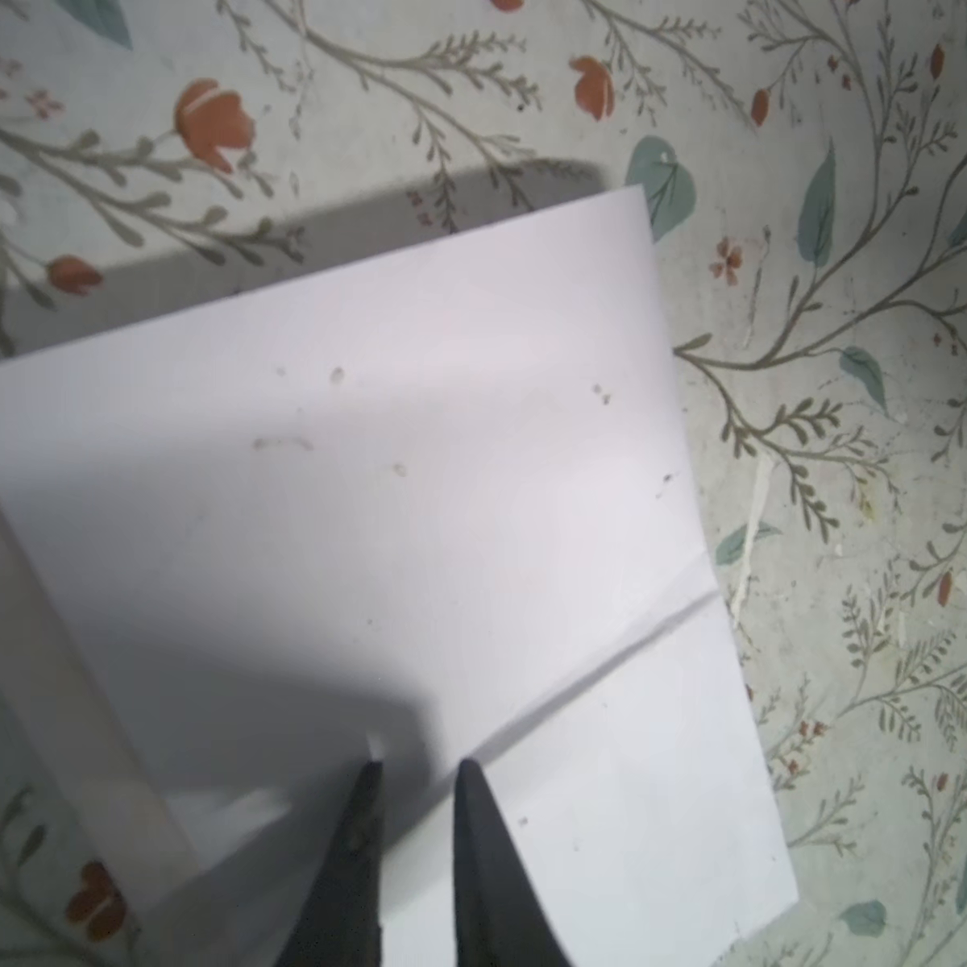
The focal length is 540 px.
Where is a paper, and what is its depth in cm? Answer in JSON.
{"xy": [345, 495], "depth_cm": 9.2}
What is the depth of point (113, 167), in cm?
7.9
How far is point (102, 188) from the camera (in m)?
0.078
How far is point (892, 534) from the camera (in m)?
0.162
